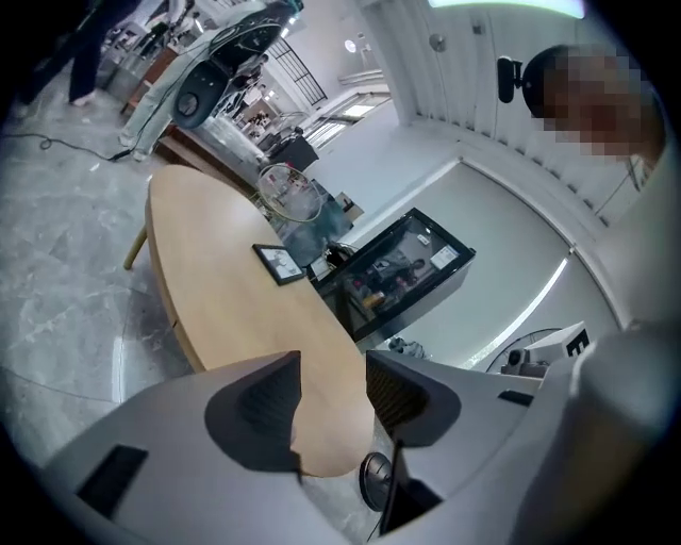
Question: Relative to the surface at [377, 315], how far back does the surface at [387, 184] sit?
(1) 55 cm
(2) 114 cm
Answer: 2

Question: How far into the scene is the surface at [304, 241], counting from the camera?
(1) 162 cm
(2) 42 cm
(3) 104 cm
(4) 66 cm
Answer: 1

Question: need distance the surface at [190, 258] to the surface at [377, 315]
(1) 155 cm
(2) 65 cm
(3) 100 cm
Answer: 2

